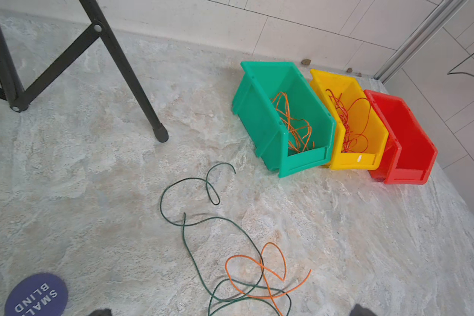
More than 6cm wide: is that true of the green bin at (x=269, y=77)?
Yes.
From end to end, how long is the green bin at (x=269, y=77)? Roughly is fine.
19cm.
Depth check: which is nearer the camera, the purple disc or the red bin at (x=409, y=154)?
The purple disc.
